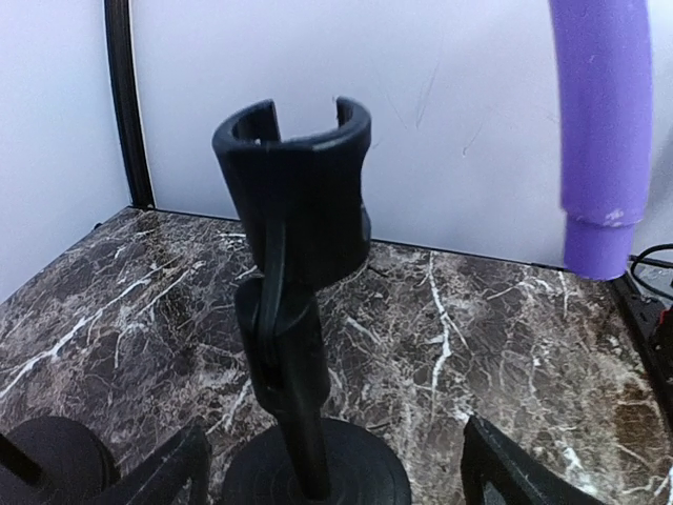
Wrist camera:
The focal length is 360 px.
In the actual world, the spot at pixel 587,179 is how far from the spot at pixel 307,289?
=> 8.7 centimetres.
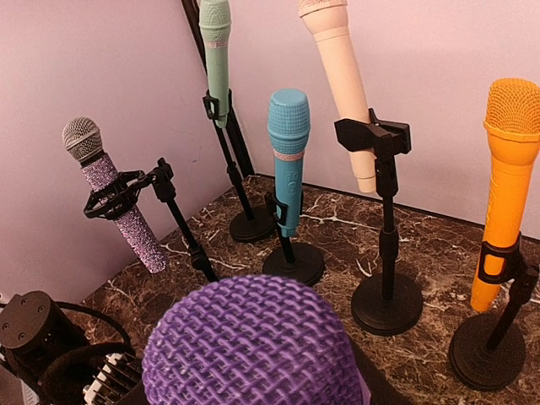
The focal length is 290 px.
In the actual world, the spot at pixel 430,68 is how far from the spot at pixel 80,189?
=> 76.3 centimetres.
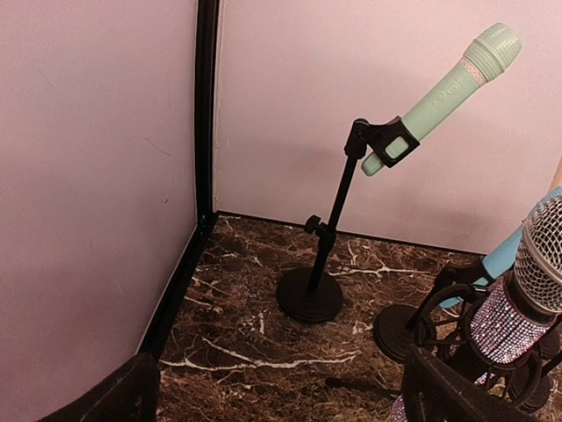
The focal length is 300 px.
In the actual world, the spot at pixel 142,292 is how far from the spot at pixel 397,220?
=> 53.2 centimetres.
